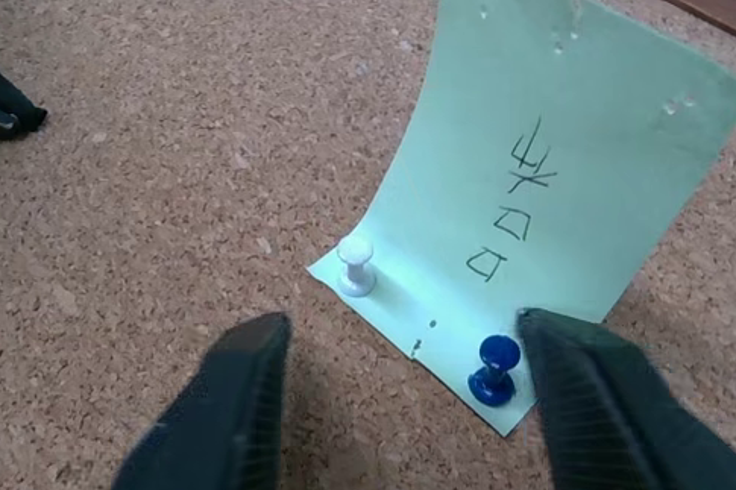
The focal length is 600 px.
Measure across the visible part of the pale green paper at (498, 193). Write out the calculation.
Real size ≈ 6.5 cm
Endpoints: (407, 353), (604, 8)
Apparent size = √((604 - 407)² + (353 - 8)²) = 397 px
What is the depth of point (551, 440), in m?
0.099
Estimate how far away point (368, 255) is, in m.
0.111
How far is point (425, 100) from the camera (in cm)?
10.8
